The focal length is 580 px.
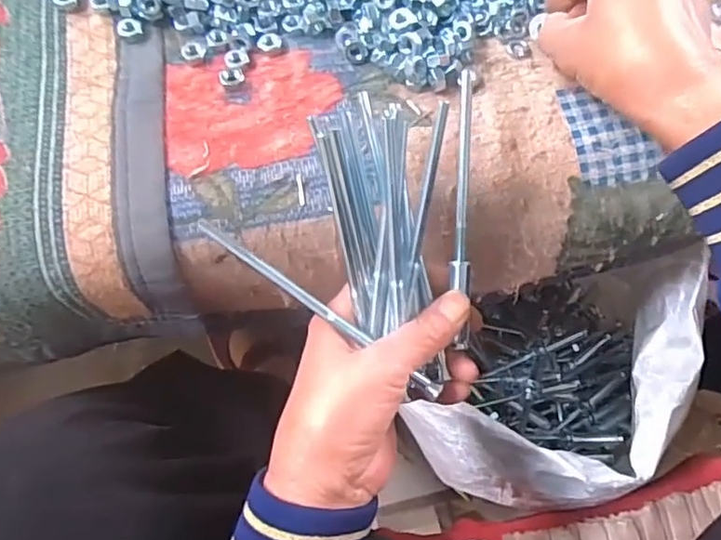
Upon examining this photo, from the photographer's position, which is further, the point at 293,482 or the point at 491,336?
the point at 491,336

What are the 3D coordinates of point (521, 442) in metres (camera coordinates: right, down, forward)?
(0.113, 0.120, 0.407)

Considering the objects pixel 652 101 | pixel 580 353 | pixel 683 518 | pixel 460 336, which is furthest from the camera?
pixel 580 353

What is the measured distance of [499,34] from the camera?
34.8 cm

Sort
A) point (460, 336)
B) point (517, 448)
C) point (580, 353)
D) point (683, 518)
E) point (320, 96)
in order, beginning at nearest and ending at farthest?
point (460, 336) → point (320, 96) → point (517, 448) → point (683, 518) → point (580, 353)

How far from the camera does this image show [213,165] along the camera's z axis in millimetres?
330

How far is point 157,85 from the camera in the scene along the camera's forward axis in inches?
13.74

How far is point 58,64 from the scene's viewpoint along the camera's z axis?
35.5cm

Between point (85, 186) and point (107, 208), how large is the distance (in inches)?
0.69

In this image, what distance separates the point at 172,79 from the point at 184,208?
3.42 inches

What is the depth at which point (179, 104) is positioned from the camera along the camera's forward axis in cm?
34.5

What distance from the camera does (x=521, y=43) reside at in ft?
1.14

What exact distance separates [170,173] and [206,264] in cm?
5.5

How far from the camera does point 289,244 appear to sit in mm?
326

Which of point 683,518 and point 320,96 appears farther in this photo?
point 683,518

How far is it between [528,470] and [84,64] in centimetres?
39.1

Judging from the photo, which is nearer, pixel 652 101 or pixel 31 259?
pixel 652 101

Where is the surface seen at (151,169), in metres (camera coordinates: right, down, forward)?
(-0.114, -0.056, 0.328)

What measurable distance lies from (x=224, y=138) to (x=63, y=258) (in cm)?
10.5

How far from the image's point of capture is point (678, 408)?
41.6cm

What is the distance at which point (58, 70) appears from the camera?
353mm

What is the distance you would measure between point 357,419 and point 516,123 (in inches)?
7.42

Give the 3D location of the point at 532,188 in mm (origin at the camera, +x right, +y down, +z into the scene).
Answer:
(98, -47, 323)
